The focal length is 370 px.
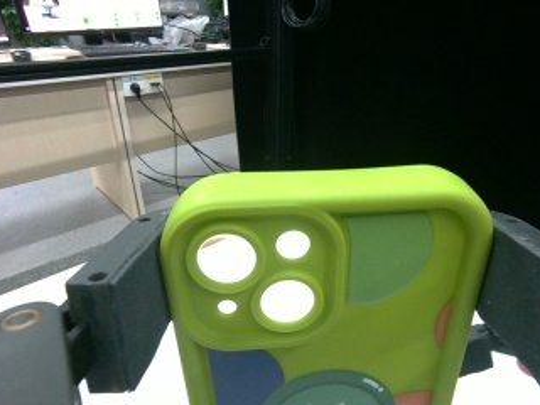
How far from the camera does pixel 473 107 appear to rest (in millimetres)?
962

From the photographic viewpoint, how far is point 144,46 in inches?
66.08

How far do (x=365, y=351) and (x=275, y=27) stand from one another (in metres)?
1.37

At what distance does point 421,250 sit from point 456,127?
3.550 ft

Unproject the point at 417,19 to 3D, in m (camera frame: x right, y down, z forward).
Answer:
(0.416, -0.515, 1.002)

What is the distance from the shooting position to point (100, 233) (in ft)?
5.76

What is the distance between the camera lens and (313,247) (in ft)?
0.27

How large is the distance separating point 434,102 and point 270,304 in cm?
111.7

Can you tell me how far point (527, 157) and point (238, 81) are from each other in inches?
37.80

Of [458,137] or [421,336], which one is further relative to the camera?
[458,137]

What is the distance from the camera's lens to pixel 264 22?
1313 millimetres

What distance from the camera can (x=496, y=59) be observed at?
88.2cm

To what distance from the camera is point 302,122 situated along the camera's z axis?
4.828 feet

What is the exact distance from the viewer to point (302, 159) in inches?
60.80

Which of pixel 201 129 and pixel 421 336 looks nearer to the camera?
pixel 421 336

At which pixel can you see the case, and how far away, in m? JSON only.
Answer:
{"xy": [331, 253], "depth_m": 0.081}

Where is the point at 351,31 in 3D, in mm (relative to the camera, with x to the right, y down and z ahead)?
(266, -553, 1166)

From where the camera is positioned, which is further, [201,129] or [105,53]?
[201,129]
